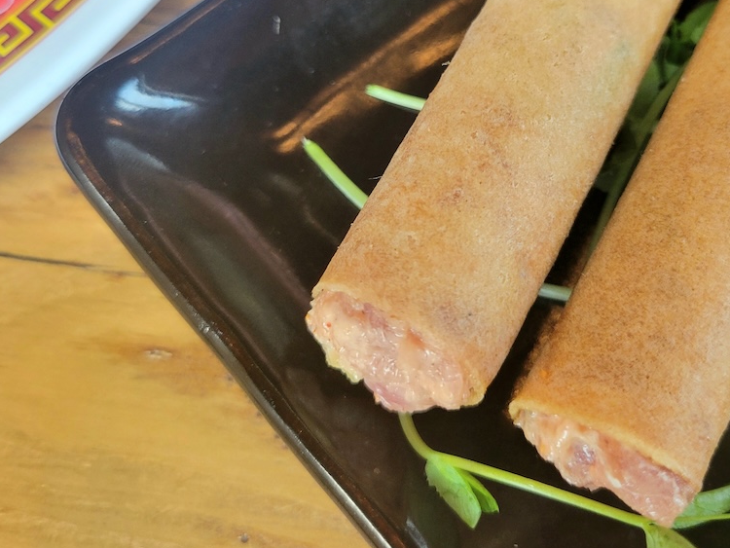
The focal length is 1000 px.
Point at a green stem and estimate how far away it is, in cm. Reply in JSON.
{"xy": [520, 479], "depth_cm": 14.6}
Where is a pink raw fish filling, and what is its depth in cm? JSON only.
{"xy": [605, 466], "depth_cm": 13.7}
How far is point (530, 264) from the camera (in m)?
0.15
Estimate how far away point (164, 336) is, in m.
0.17
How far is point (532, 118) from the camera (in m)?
0.15
